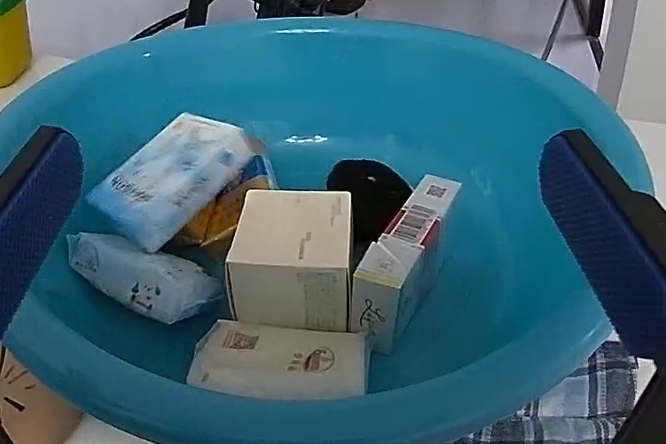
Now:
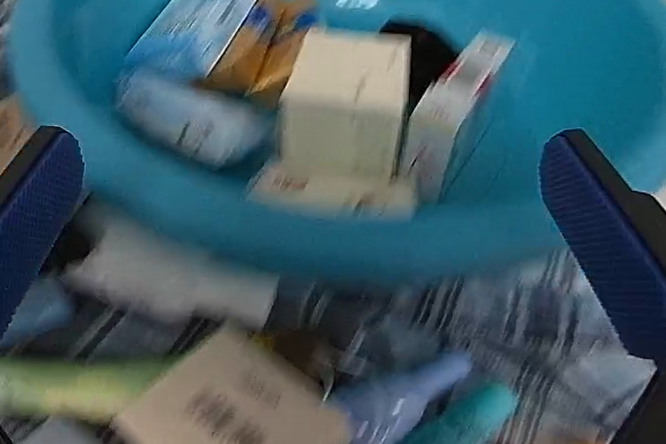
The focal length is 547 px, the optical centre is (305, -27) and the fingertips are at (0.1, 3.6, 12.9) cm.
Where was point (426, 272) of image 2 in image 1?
out of view
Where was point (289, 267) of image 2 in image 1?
out of view
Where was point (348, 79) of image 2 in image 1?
[291, 237]
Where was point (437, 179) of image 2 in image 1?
[389, 330]
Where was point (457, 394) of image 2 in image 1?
out of view
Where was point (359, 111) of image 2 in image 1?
[305, 268]
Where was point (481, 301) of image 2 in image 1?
out of view
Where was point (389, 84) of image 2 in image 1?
[334, 240]
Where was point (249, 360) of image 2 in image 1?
out of view
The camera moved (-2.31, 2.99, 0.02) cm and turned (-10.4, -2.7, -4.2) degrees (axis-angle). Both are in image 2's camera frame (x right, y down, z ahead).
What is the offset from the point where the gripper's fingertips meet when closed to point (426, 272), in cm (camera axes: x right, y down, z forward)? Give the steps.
In image 1: out of view, so can't triangulate
Depth ≈ 12.2 cm
Right of the camera ≈ 3.1 cm
Down from the camera ≈ 7.6 cm
Offset = (right, down, depth) − fingertips = (3.1, 7.6, 12.2) − (0.1, 3.6, 12.9) = (3.0, 4.0, -0.7) cm
Would the fingertips close on that exact spot? no
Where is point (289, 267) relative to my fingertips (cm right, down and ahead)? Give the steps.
In image 1: out of view, so can't triangulate
Depth ≈ 12.5 cm
Right of the camera ≈ -0.4 cm
Down from the camera ≈ 7.5 cm
Offset = (right, down, depth) − fingertips = (-0.4, 7.5, 12.5) − (0.1, 3.6, 12.9) = (-0.5, 3.9, -0.4) cm
Would the fingertips close on that exact spot? no
